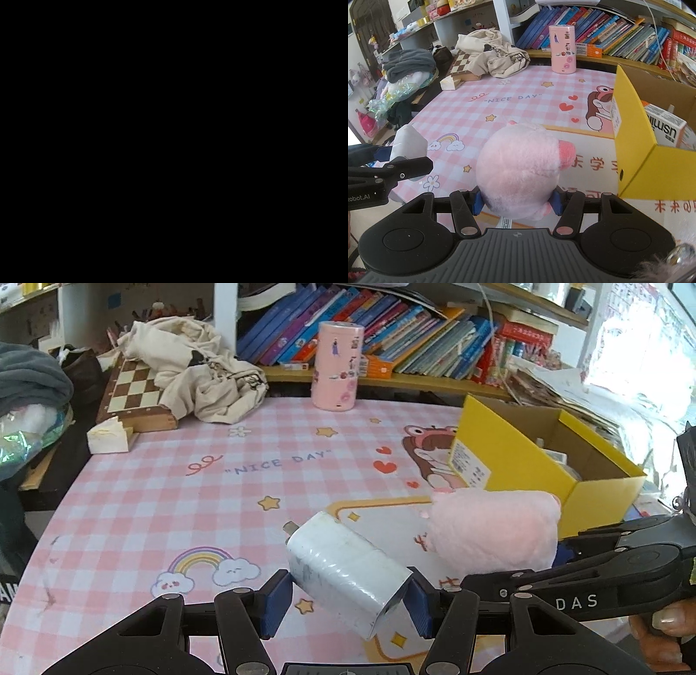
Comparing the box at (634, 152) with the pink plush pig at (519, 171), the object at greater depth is the box.
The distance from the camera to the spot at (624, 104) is 9 in.
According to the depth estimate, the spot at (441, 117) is 17 in from the camera.
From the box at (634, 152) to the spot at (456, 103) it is 19 in.
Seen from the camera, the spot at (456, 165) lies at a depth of 12 in.
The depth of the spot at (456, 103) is 18 in.
